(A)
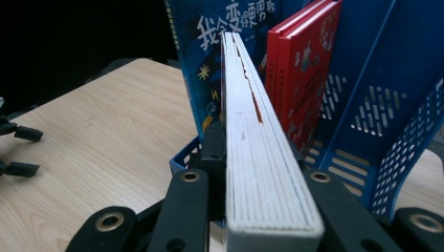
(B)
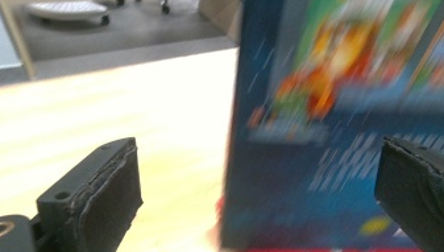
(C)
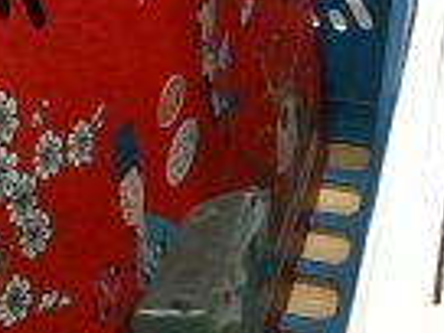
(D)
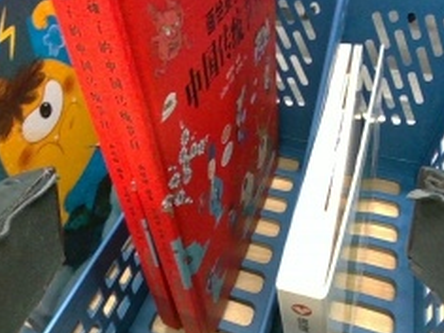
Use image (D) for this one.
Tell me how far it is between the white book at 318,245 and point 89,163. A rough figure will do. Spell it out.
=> One hundred fifty-four millimetres
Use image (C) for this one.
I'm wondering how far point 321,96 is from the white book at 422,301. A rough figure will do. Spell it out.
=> One hundred eighty-eight millimetres
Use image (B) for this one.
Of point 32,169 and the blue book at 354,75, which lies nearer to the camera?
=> The blue book at 354,75
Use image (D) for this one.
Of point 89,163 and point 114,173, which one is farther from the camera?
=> Point 89,163
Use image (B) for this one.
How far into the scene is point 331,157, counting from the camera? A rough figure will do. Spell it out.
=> One hundred fifty-two millimetres
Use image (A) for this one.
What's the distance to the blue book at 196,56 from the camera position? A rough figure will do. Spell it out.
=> Two hundred forty-one millimetres
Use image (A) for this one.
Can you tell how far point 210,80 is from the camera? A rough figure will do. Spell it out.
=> Two hundred sixty-eight millimetres
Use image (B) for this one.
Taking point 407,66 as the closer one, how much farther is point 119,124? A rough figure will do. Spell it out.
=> One hundred ninety-six millimetres
